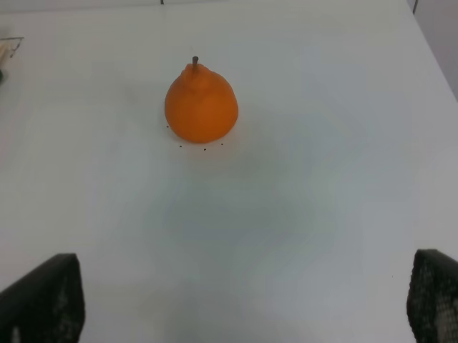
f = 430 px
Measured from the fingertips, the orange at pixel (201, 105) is 35.7 cm away.
